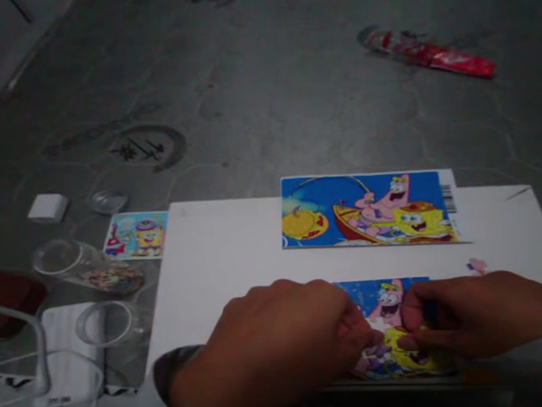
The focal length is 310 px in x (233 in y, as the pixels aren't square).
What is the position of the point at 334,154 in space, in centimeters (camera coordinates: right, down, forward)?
(10.2, -9.7, 52.5)

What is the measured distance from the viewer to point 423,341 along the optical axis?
0.190m

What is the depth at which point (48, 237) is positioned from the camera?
466mm

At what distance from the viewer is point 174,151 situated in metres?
0.560

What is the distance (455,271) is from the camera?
0.241 m

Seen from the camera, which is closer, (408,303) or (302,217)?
(408,303)

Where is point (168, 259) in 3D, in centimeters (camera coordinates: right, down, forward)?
(-9.3, 6.7, 27.7)

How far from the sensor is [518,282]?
0.540ft

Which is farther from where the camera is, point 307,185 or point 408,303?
point 307,185

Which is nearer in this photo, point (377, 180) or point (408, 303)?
point (408, 303)

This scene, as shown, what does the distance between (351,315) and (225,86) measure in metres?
0.620

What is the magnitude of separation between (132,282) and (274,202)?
23.3 cm

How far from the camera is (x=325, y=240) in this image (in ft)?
0.890

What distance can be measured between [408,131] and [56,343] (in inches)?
24.82

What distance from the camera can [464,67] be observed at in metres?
0.615

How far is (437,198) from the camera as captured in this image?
294mm

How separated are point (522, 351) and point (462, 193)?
207mm

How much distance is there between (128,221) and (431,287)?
1.381ft

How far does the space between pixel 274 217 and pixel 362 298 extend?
125mm

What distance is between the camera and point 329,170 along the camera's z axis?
0.508 m

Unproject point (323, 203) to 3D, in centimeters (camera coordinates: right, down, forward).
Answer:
(5.0, 0.1, 30.1)
